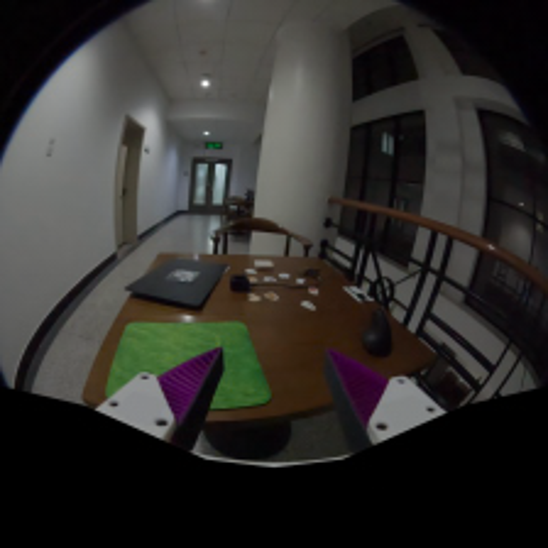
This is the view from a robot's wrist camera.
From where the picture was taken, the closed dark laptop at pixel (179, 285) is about 0.535 m away.
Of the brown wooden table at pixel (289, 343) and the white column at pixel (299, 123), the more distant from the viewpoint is the white column.
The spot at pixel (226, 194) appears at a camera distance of 6.730 m.
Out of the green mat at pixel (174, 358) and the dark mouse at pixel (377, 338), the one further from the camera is the dark mouse.
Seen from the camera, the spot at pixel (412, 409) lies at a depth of 0.067 m.
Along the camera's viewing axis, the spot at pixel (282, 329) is 0.443 m out.
